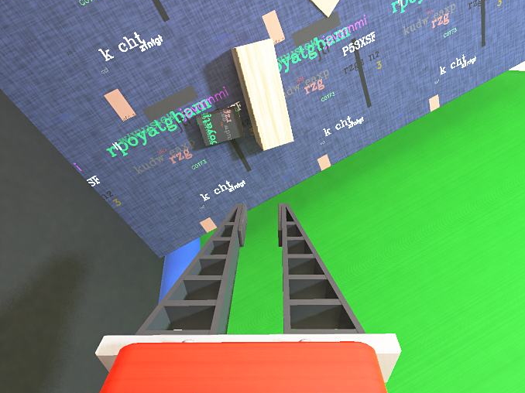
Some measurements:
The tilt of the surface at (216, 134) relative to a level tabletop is 0°.
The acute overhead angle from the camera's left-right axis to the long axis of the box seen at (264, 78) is 75°.
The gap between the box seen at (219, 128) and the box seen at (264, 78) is 0.015 m.
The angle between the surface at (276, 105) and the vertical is 90°.
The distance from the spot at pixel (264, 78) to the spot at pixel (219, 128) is 0.092 m.
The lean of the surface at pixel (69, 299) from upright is 0°.
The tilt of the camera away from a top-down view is 30°.
